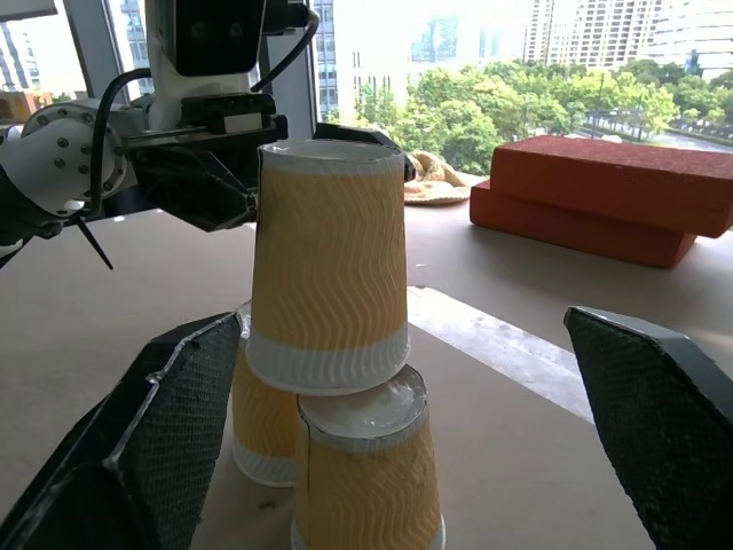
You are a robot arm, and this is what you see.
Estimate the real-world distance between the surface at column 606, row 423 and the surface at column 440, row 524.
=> 133 mm
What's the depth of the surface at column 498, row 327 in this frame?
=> 348 mm
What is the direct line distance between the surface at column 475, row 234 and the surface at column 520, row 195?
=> 65 mm
